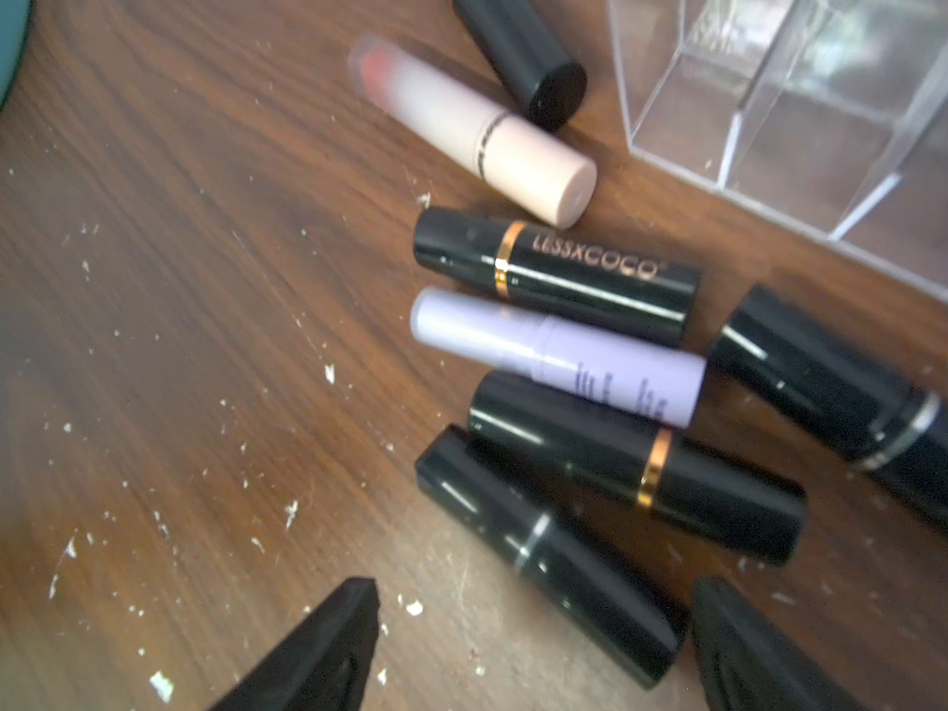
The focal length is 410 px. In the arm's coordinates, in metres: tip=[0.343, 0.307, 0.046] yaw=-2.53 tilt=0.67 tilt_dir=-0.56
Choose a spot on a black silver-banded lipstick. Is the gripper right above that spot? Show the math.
Black silver-banded lipstick: pixel (543, 549)
Spot straight below the gripper: (527, 586)
Gap right in the picture ≈ 0.004 m
Gap up in the picture ≈ 0.009 m
Picture right, in the arm's axes = (cos(yaw), sin(yaw)) = (cos(-2.53), sin(-2.53)) = (-0.819, -0.574)
Picture up, in the arm's axes = (-sin(yaw), cos(yaw)) = (0.574, -0.819)
Move = gap right × picture right + gap up × picture up = 0.004 × (-0.819, -0.574) + 0.009 × (0.574, -0.819) = (0.002, -0.010) m
Target = tip + move = (0.343, 0.307) + (0.002, -0.010) = (0.345, 0.297) m
Length of the move = √(0.002² + (-0.010)²) = 0.010 m
Lined up (within 0.02 m)? 0.010 < 0.02, so yes
